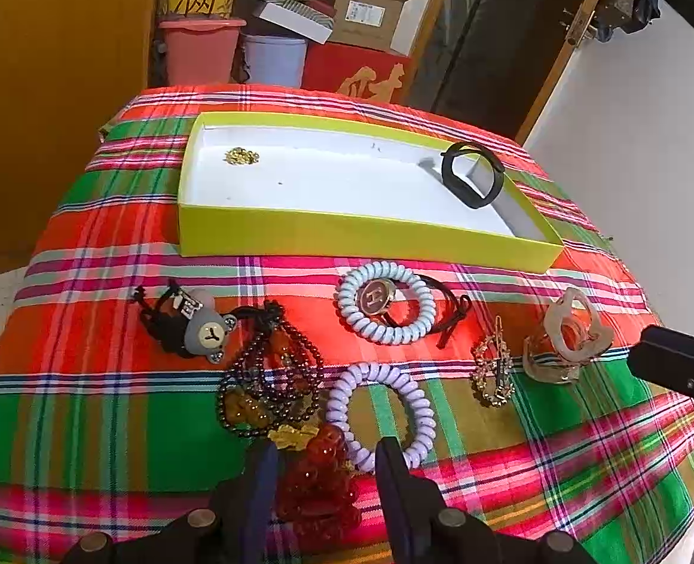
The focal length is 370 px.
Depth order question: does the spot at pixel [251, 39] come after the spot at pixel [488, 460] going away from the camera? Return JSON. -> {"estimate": true}
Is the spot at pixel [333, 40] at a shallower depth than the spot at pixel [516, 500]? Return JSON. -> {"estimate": false}
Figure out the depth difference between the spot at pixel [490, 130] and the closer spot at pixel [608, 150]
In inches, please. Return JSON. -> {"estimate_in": 21.8}
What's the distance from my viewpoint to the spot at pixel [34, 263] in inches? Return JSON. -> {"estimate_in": 6.4}
